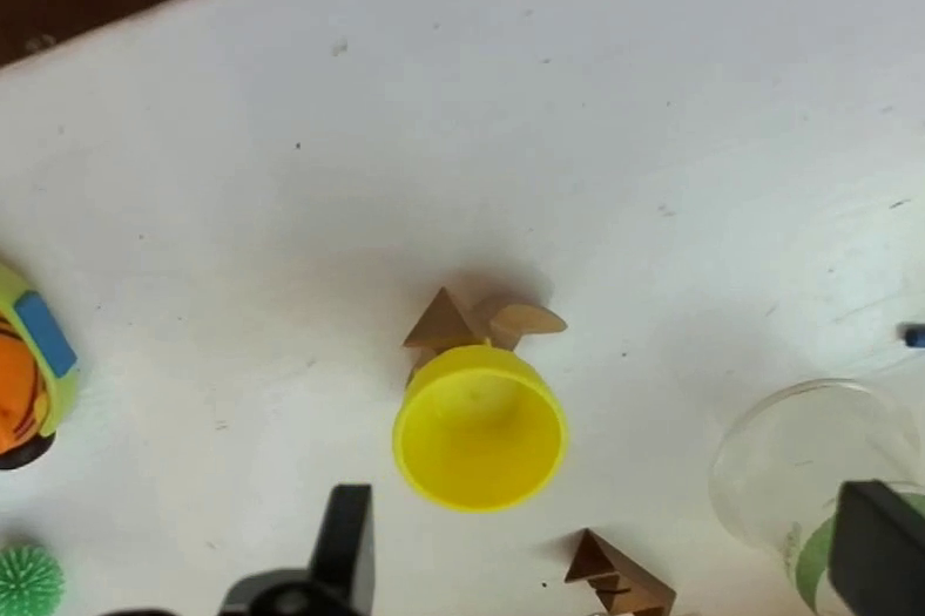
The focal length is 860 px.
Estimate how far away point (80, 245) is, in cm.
33.3
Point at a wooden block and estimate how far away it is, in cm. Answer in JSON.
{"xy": [632, 593], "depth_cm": 40.3}
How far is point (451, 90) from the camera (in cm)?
31.0
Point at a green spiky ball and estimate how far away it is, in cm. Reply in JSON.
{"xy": [15, 589], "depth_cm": 38.0}
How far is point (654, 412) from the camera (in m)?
0.38
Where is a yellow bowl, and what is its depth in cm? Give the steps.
Position in the image: (480, 422)
Edges: (452, 508), (511, 352)
Size in pixels = √((511 - 452)² + (508 - 352)²) = 167 px
Actual size ≈ 5.9 cm
Distance = focal length × actual size / size in pixels = 860 × 5.9 / 167 = 30.4 cm
